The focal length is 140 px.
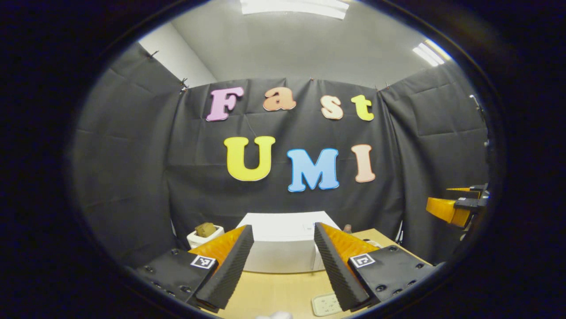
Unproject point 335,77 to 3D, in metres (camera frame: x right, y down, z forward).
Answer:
(1.005, -1.802, 2.094)

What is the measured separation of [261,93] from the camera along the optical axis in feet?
3.51

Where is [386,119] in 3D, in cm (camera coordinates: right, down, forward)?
(99.9, -45.6, 102.6)

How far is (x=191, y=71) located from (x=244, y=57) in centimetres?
94.5

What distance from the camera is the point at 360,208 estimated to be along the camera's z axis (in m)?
0.90

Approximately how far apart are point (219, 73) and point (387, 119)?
9.535 ft

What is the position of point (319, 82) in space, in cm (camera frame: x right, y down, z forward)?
(35.8, -85.8, 113.2)

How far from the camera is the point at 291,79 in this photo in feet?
3.70

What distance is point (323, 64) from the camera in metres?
1.85

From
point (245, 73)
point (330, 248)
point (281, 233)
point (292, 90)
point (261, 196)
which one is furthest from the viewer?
point (245, 73)

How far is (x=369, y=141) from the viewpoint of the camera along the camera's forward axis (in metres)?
1.01

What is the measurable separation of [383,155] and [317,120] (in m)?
0.67

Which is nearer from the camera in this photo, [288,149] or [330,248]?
[330,248]

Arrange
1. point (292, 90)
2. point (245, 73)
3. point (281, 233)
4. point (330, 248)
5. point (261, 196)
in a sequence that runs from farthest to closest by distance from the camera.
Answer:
point (245, 73) → point (292, 90) → point (261, 196) → point (281, 233) → point (330, 248)

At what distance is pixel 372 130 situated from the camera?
1.04 metres

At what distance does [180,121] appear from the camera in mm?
917

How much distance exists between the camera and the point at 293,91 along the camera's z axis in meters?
1.09

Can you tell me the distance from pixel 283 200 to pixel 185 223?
0.81m

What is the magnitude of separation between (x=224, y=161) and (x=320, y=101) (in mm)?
933

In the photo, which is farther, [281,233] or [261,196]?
[261,196]

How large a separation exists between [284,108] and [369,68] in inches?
88.65

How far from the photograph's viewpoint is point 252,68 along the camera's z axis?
2036mm

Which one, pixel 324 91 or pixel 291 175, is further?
pixel 324 91
